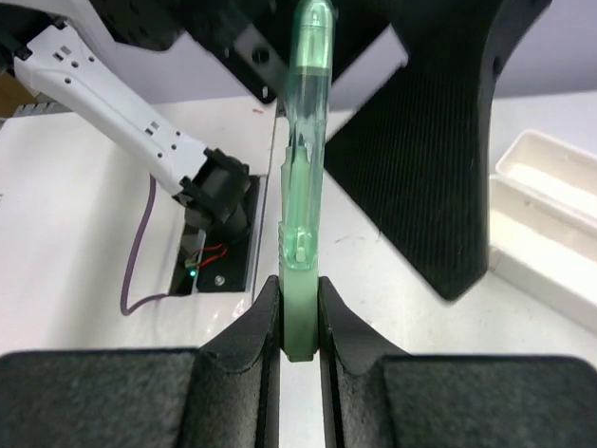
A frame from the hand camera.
In this image, the depth of pixel (x=407, y=199) is roughly 9.6cm.
Along the optical axis, pixel (x=159, y=277) is offset behind pixel (x=281, y=93) by 41.3cm.
Looking at pixel (x=446, y=278) and pixel (x=374, y=140), the one further back is pixel (x=374, y=140).
The direct distance between pixel (x=446, y=278) and pixel (x=374, y=140) works out to 5.1cm.
